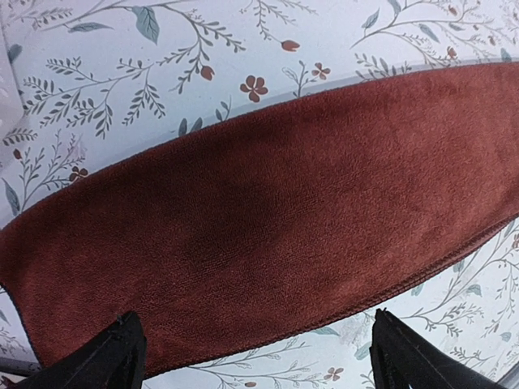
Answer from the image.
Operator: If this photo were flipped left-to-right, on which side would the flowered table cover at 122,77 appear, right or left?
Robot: right
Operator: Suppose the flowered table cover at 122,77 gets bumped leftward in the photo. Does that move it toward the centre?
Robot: no
